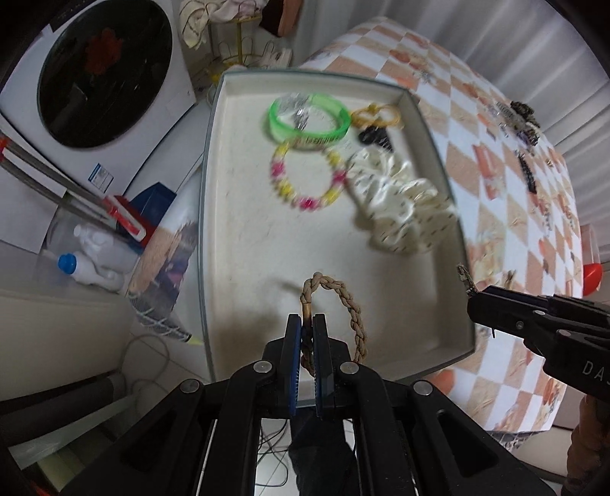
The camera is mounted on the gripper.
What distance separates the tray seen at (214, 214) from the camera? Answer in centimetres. 17.5 centimetres
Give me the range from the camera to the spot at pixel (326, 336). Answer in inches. 3.9 inches
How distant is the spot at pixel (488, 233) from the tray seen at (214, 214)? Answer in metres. 0.302 metres
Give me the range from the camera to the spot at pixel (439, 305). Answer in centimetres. 19.3 centimetres
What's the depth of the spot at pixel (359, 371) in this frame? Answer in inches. 3.0 inches
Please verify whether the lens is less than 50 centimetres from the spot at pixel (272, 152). Yes
